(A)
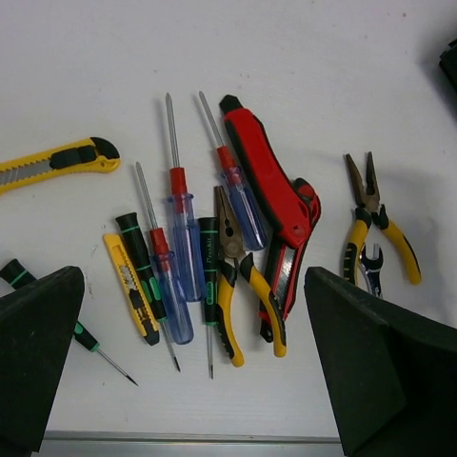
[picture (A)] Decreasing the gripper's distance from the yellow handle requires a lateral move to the right.
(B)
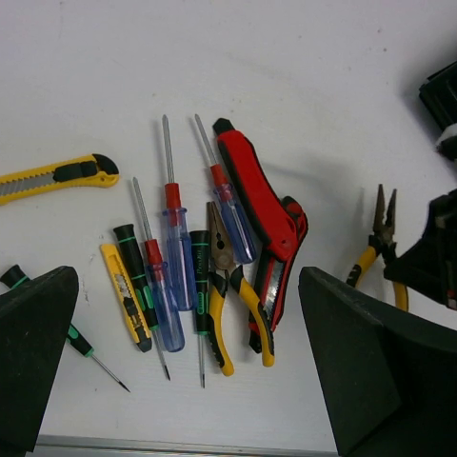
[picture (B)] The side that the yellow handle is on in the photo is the left.
